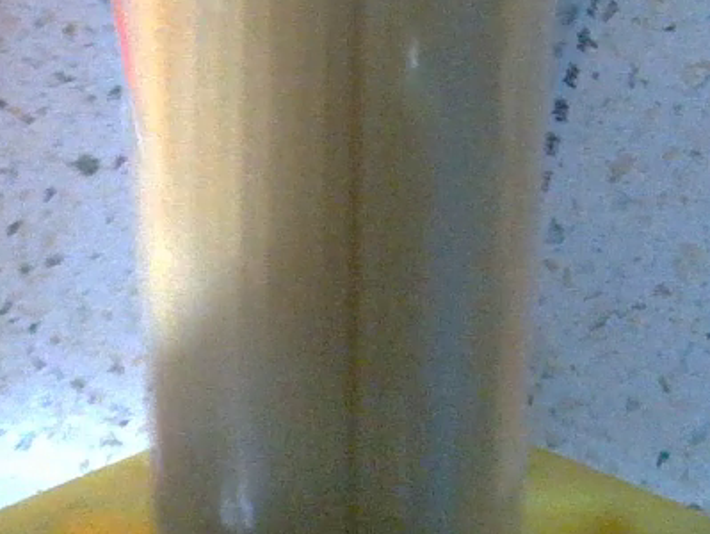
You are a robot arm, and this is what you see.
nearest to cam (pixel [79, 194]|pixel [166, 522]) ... Pixel [166, 522].
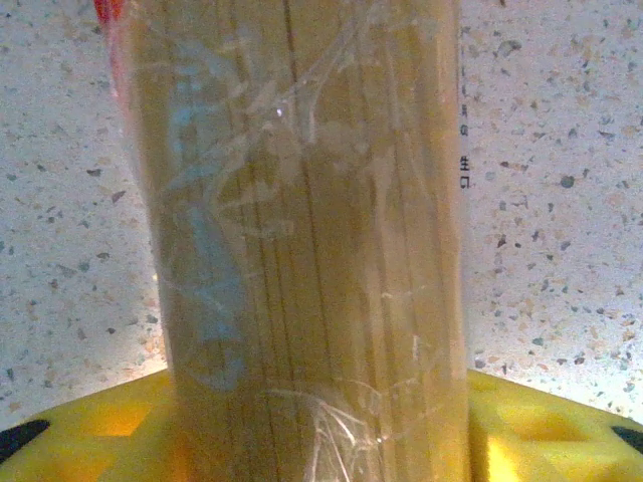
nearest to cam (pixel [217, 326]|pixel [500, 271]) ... Pixel [217, 326].
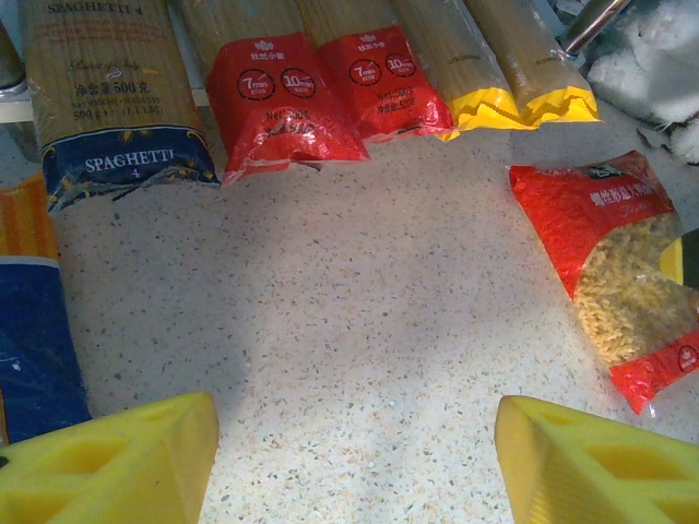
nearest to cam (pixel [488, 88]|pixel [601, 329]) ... Pixel [488, 88].
